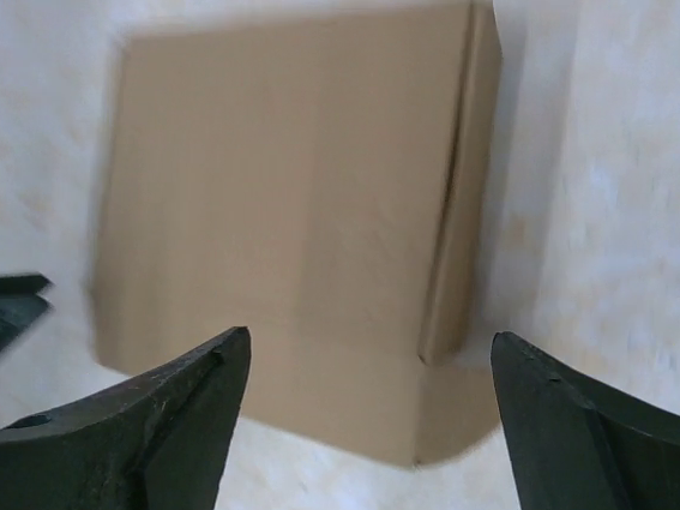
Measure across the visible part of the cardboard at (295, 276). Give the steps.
Actual span ≈ 23.3 cm
Edges: (295, 431), (297, 16)
Span in pixels = √((297 − 295)² + (431 − 16)²) = 415 px
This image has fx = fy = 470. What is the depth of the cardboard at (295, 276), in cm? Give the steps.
Depth = focal length × actual span ÷ span in pixels = 470 × 23.3 ÷ 415 = 26.4 cm
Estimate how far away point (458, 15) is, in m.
0.228
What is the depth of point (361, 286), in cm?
24.4
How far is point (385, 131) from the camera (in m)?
0.242
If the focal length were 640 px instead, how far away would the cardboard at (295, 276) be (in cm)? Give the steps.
Depth = focal length × actual span ÷ span in pixels = 640 × 23.3 ÷ 415 = 35.9 cm
